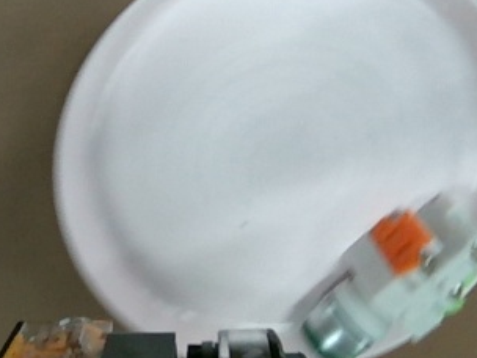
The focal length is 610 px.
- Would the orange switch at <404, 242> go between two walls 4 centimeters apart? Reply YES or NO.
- YES.
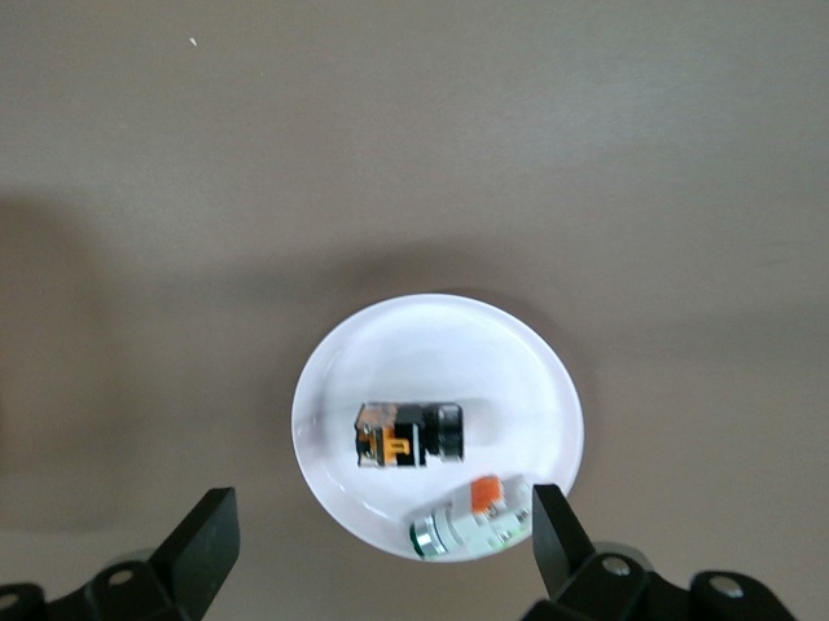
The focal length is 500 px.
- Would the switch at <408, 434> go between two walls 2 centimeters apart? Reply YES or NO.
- NO.
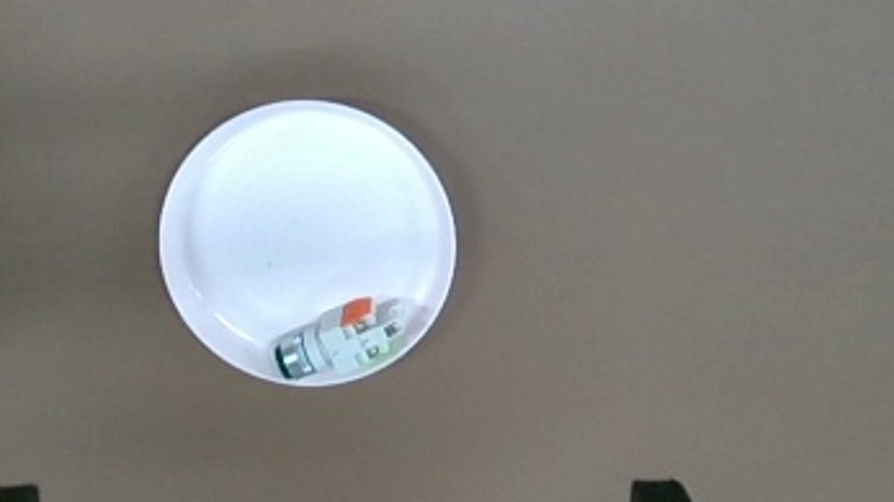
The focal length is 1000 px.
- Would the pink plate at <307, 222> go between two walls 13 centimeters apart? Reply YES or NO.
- NO.
